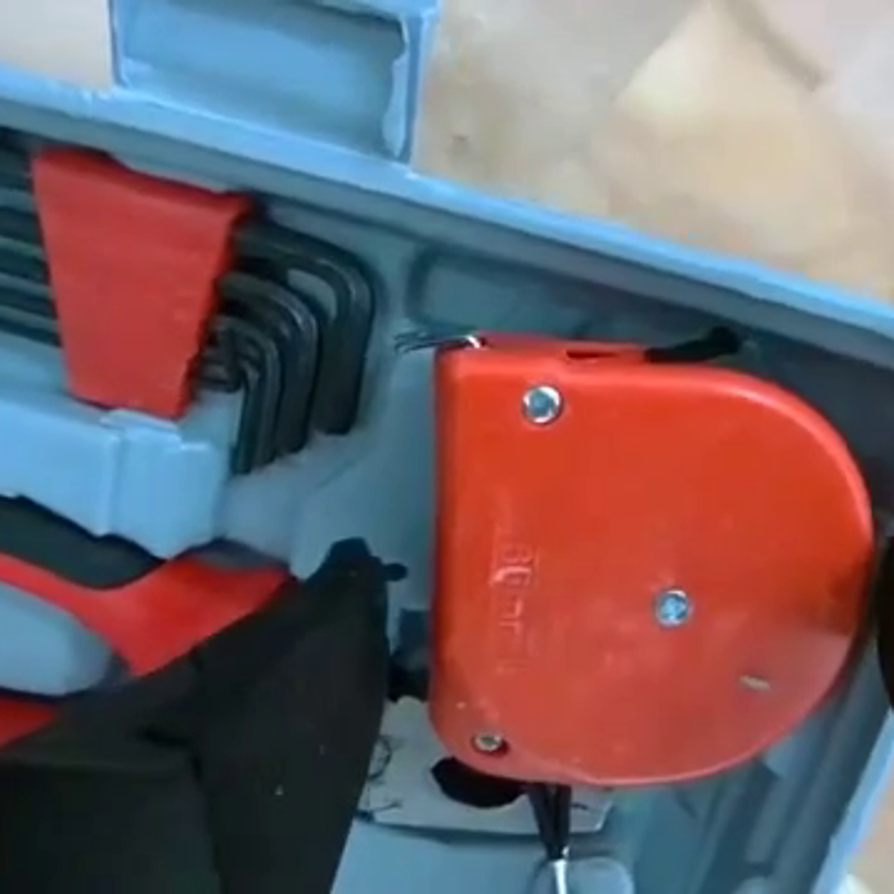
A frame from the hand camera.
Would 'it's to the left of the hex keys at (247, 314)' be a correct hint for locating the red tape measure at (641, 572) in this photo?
No.
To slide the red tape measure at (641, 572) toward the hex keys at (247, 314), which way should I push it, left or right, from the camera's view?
Left.
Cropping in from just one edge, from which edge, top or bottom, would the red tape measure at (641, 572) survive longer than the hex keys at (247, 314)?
Top.
